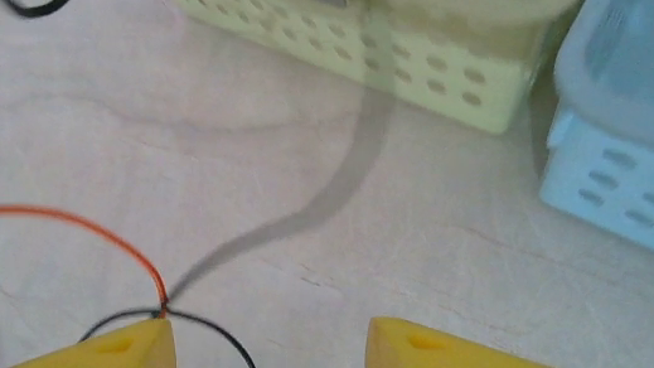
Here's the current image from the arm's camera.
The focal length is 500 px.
fingers to the blue basket near (608, 178) forward along the approach axis = 6.0 cm
the blue basket near (608, 178) lateral side relative to the gripper = right
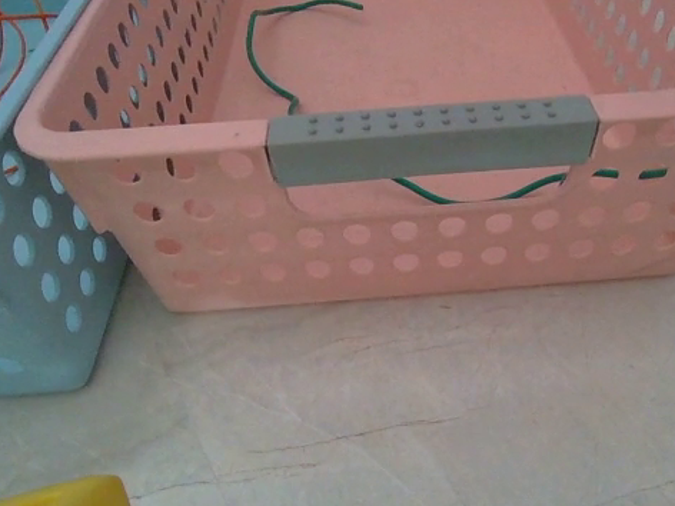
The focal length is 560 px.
fingers to the pink basket near (654, 73) forward along the approach axis = 17.0 cm
the pink basket near (654, 73) lateral side relative to the gripper = right
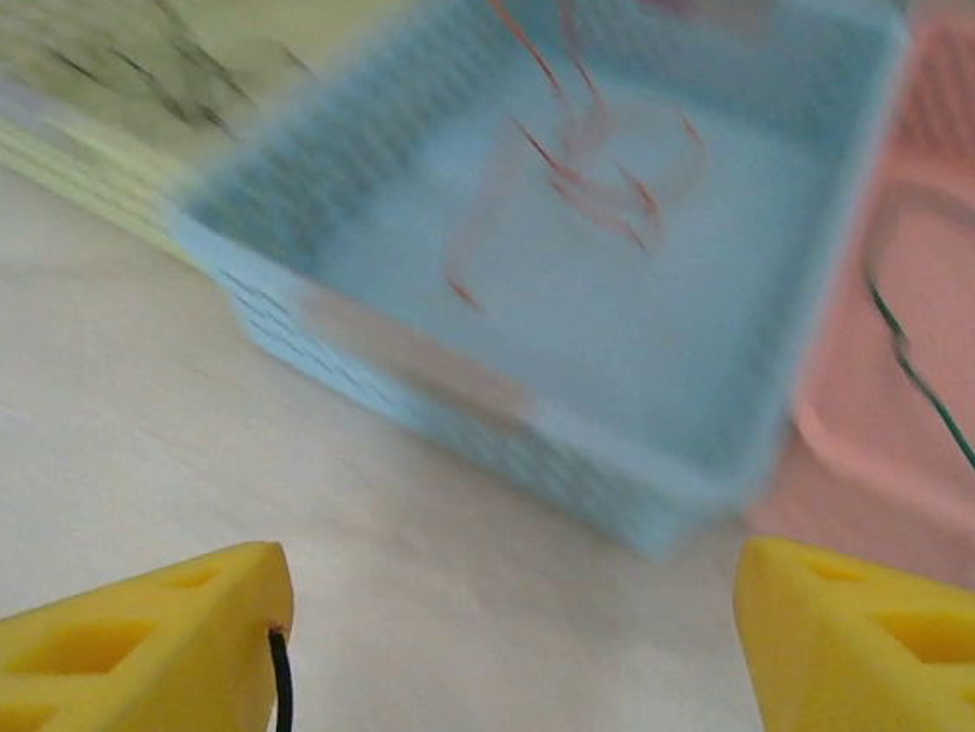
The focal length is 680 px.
fingers to the pink basket near (878, 483) forward along the approach axis = 7.8 cm
the blue basket near (618, 384) lateral side relative to the gripper = right
